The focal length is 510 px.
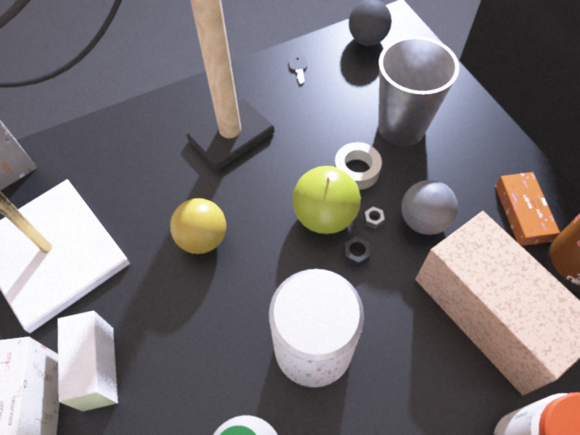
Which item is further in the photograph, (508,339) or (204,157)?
(204,157)

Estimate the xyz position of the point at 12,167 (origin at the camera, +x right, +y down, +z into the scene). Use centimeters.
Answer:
(-31.3, -5.6, 57.4)

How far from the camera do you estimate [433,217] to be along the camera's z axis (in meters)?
0.50

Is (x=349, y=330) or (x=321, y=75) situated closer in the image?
(x=349, y=330)

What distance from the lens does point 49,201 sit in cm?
55.8

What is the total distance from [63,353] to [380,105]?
0.41 metres

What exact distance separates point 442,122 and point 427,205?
0.16 meters

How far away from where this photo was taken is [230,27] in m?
1.87

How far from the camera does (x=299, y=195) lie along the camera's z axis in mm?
512

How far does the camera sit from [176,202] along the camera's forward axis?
22.53 inches

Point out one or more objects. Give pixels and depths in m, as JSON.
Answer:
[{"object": "key", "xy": [299, 67], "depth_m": 0.665}, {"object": "box", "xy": [526, 209], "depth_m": 0.537}, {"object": "can", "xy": [315, 326], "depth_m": 0.388}]

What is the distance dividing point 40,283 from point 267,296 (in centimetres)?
22.9

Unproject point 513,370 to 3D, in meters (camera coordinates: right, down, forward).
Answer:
(0.199, 0.136, 0.453)

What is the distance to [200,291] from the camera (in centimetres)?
52.1

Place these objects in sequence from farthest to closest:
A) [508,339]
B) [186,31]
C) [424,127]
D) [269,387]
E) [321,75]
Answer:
[186,31] → [321,75] → [424,127] → [269,387] → [508,339]

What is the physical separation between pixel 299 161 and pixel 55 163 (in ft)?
0.95

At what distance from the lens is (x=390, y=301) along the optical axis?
51.2 centimetres

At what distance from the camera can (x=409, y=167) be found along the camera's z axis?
0.59 metres
